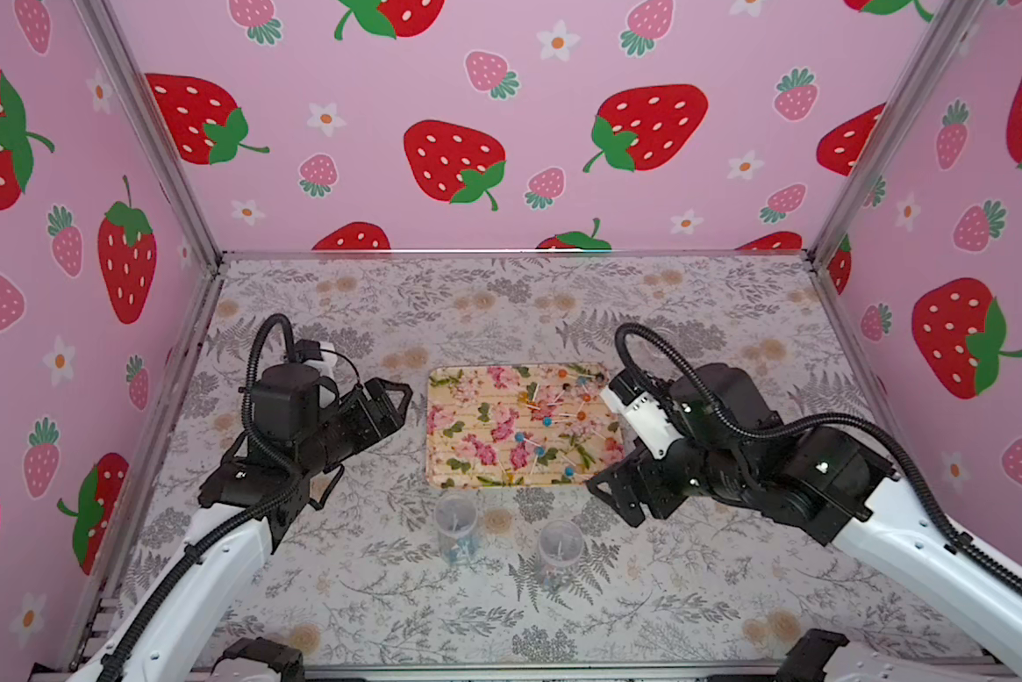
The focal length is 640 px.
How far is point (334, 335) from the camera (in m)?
1.12
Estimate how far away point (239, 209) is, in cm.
119.4
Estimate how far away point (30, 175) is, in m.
0.78
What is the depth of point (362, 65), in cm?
96.9
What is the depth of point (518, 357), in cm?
109.2
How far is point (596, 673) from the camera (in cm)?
79.0
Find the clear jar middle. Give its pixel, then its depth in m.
(561, 542), 0.914 m
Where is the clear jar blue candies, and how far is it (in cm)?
(459, 530), 79.4 cm
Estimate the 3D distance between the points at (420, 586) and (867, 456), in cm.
57.4
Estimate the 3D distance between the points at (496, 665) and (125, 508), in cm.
60.4
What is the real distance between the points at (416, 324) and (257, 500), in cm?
59.4
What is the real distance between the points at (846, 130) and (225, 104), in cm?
102.9
